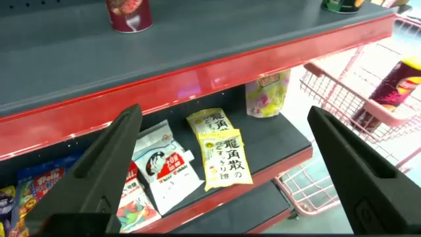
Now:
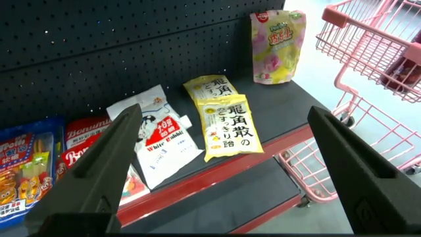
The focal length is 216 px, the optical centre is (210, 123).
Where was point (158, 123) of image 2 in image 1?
[167, 158]
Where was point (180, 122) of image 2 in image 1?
[184, 157]
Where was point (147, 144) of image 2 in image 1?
[158, 177]
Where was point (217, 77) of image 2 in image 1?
[215, 111]
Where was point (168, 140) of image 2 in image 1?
[175, 173]
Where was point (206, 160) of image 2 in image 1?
[206, 190]
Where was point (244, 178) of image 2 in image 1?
hidden
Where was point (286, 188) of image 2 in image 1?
[277, 203]
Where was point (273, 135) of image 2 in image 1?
[262, 166]
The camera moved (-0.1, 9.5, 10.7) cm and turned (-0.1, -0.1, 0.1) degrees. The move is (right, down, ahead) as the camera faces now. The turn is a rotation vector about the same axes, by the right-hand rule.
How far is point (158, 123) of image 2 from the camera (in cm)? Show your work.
In image 1: (167, 158)
Lens distortion: small
With the camera's turn undone = (167, 158) rotated by (0.1, 0.1, -0.1) degrees = (167, 158)
Parallax in y = 158 - 123 = 35 px
Pixels from centre = 158 - 123 = 35 px
Depth = (focal length * move down - pixels from centre * move ahead) / parallax = (216 * 9.5 - 35 * 10.7) / 35 = (2052 - 374.5) / 35 = 1677.5 / 35 = 47.9 cm
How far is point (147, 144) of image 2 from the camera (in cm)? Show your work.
In image 1: (158, 177)
Lens distortion: small
With the camera's turn undone = (158, 177) rotated by (0.1, 0.1, -0.1) degrees = (159, 177)
Parallax in y = 177 - 144 = 33 px
Pixels from centre = 177 - 123 = 54 px
Depth = (focal length * move down - pixels from centre * move ahead) / parallax = (216 * 9.5 - 54 * 10.7) / 33 = (2052 - 577.8) / 33 = 1474.2 / 33 = 44.7 cm
